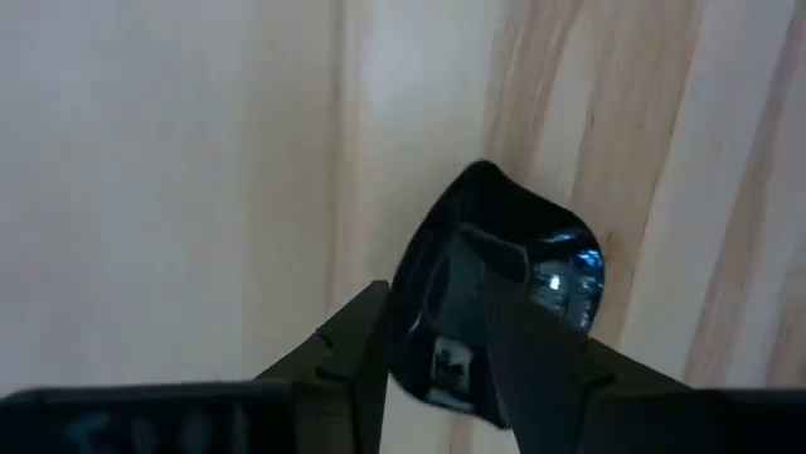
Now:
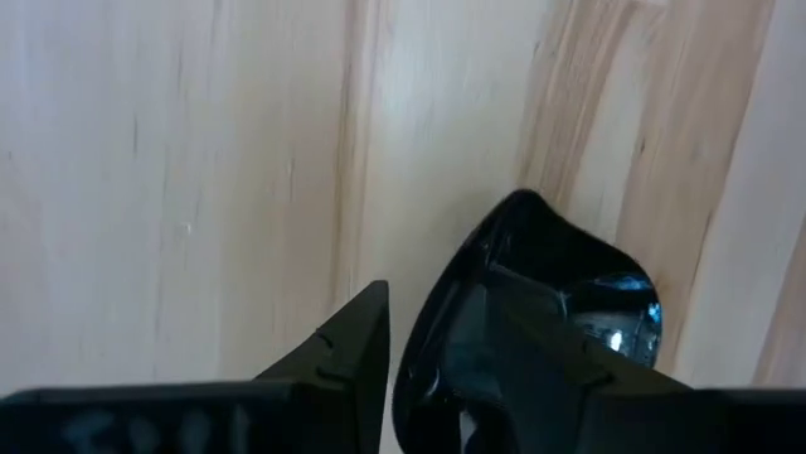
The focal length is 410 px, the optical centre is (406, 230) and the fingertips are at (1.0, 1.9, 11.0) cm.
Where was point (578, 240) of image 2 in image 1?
[535, 203]
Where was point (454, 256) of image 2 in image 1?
[428, 220]
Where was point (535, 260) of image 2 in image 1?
[496, 219]
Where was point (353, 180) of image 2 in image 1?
[345, 165]
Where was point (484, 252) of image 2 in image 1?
[454, 212]
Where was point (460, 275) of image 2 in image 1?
[435, 226]
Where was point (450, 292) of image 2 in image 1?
[426, 241]
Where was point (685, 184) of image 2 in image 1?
[632, 152]
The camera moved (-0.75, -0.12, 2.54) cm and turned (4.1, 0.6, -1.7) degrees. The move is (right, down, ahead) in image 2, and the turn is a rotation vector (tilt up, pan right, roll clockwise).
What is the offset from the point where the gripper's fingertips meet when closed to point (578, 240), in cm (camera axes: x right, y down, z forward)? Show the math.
Match in image 1: (535, 203)
Lens distortion: small
Without the rotation = (535, 203) rotated by (-4.1, -0.6, 1.7) degrees = (530, 236)
Shift in x = 530 - 578 = -48 px
Pixels from centre = 530 - 406 = 124 px
Depth = (focal length * move right - pixels from centre * move ahead) / shift = (410 * (-0.75) - 124 * 2.54) / (-48) = (-307.5 - 314.96) / (-48) = -622.46 / (-48) = 13.0 cm
Right of the camera = (x - centre x) * depth / focal length = (578 - 406) * 13.0 / 410 = 5.5 cm
Down from the camera = (y - centre y) * depth / focal length = (240 - 230) * 13.0 / 410 = 0.3 cm
From the fingertips = (right, down, depth) - fingertips = (5.5, 0.3, 13.0) - (1.0, 1.9, 11.0) = (4.5, -1.6, 2.0) cm
Between the fingers? no
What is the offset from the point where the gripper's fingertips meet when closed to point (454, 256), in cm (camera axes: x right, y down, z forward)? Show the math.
Match in image 1: (428, 220)
Lens distortion: small
Without the rotation = (428, 220) rotated by (-4.1, -0.6, 1.7) degrees = (424, 250)
Shift in x = 424 - 454 = -30 px
Pixels from centre = 424 - 406 = 18 px
Depth = (focal length * move right - pixels from centre * move ahead) / shift = (410 * (-0.75) - 18 * 2.54) / (-30) = (-307.5 - 45.72) / (-30) = -353.22 / (-30) = 11.8 cm
Right of the camera = (x - centre x) * depth / focal length = (454 - 406) * 11.8 / 410 = 1.4 cm
Down from the camera = (y - centre y) * depth / focal length = (256 - 230) * 11.8 / 410 = 0.7 cm
From the fingertips = (right, down, depth) - fingertips = (1.4, 0.7, 11.8) - (1.0, 1.9, 11.0) = (0.4, -1.2, 0.8) cm
Between the fingers? maybe
